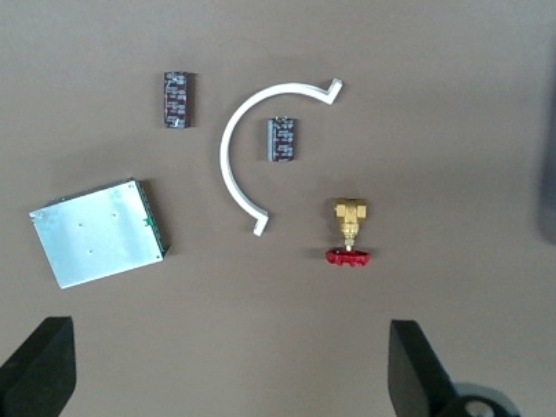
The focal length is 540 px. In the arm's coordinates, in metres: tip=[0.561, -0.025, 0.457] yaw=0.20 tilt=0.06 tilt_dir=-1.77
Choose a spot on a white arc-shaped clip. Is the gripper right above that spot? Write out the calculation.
White arc-shaped clip: at (286, 89)
Where the gripper would land: (266, 144)
Offset right in the image ≈ 0.023 m
Offset up in the image ≈ 0.061 m
Image right, in the arm's axes = (cos(yaw), sin(yaw)) = (cos(0.20), sin(0.20)) = (0.980, 0.199)
Image up, in the arm's axes = (-sin(yaw), cos(yaw)) = (-0.199, 0.980)
Move = offset right × image right + offset up × image up = 0.023 × (0.980, 0.199) + 0.061 × (-0.199, 0.980) = (0.010, 0.064) m
Target = tip + move = (0.561, -0.025) + (0.010, 0.064) = (0.571, 0.039) m
Distance to move = √(0.010² + 0.064²) = 0.065 m
Lined up (within 0.02 m)? 0.065 ≥ 0.02, so no
